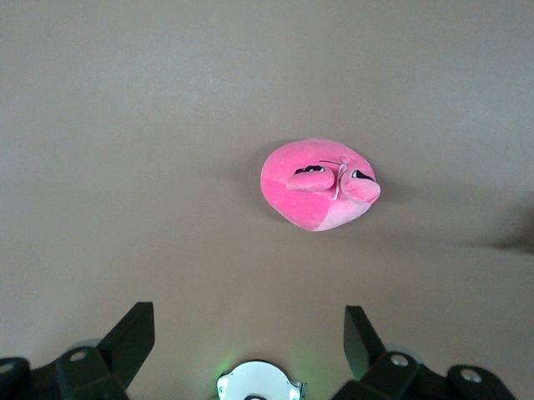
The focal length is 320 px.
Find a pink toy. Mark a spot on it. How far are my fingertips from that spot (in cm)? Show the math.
Where the fingertips would meet: at (249, 325), depth: about 16.4 cm
Pink toy: at (318, 182), depth: about 40.6 cm
Ahead = object depth - fingertip depth = 40.6 - 16.4 = 24.2 cm
Right of the fingertips: about 7.1 cm
Down from the fingertips: about -8.8 cm
Straight-line distance = sqrt(ahead^2 + right^2 + down^2) = sqrt(24.2^2 + 7.1^2 + (-8.8)^2) = 26.7 cm
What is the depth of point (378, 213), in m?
0.602
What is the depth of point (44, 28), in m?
0.578
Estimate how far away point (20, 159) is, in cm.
63.4
